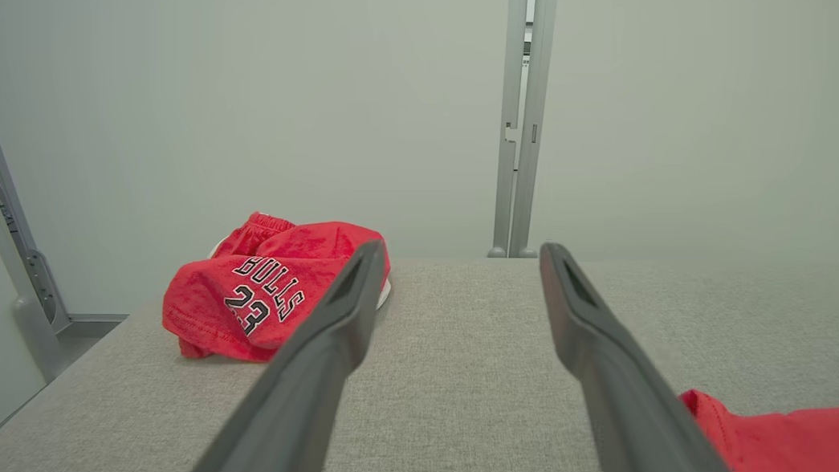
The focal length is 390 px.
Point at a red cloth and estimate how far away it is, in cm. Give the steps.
Location: (244, 295)
Edge pixels: (186, 355), (307, 225)
Apparent span = sqrt((307 - 186)^2 + (355 - 225)^2) = 178 px
Physical span: about 15.1 cm
Depth = focal length * physical span / apparent span = 390 * 15.1 / 178 = 33.1 cm
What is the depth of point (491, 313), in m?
0.391
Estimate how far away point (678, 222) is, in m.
0.843
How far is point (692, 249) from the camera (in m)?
0.865
